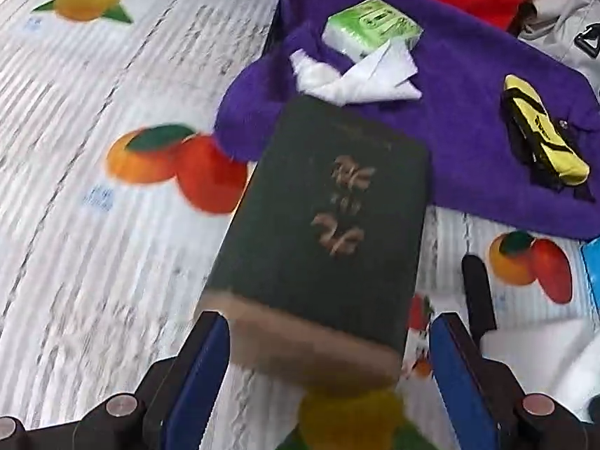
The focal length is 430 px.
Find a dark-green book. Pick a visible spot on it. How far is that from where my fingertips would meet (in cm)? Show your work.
Where the fingertips would meet: pixel (328, 323), depth ≈ 13.1 cm
Dark-green book: pixel (315, 270), depth ≈ 15.8 cm
Forward = object depth - fingertip depth = 15.8 - 13.1 = 2.7 cm
Right of the fingertips ≈ -0.5 cm
Down from the fingertips ≈ -1.3 cm
Straight-line distance = sqrt(forward^2 + right^2 + down^2) = sqrt(2.7^2 + (-0.5)^2 + (-1.3)^2) = 3.0 cm
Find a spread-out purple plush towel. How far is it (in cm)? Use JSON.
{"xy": [462, 58], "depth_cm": 38.0}
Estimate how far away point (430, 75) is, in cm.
34.9
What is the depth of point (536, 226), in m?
0.286
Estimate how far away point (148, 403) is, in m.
0.075
